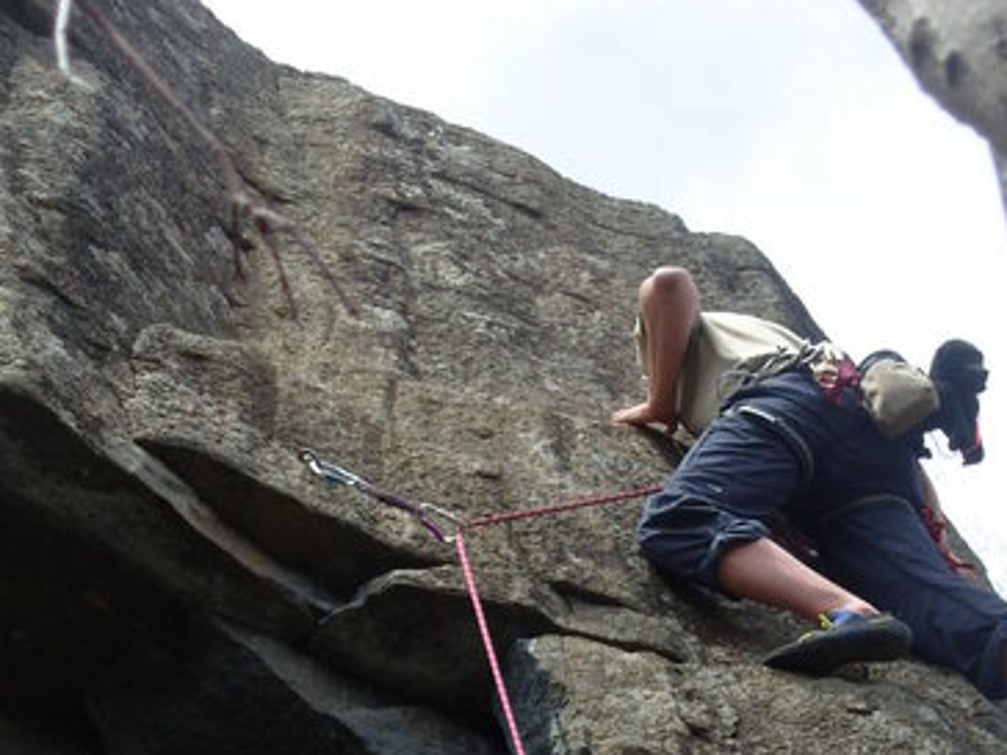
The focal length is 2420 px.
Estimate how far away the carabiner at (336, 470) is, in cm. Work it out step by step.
Opposite edges: (299, 455), (367, 488)
Physical span ≈ 20.5 cm
Span in pixels = √((367 - 299)² + (488 - 455)²) = 76 px
Distance from the camera = focal length · physical span / span in pixels = 2420 · 20.5 / 76 = 652.8 cm
